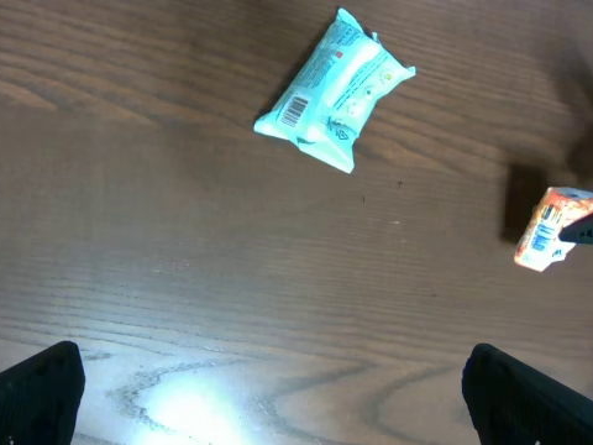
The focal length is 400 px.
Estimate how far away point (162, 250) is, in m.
0.319
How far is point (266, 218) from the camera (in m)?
0.337
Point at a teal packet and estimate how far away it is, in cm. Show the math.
Position in the image: (351, 73)
Opposite edges: (300, 150), (380, 43)
Span in pixels = √((380 − 300)² + (150 − 43)²) = 134 px
Real span ≈ 10.6 cm
Depth = focal length × real span / span in pixels = 400 × 10.6 / 134 = 31.6 cm
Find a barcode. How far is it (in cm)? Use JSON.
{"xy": [294, 110], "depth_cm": 30.8}
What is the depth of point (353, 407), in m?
0.352
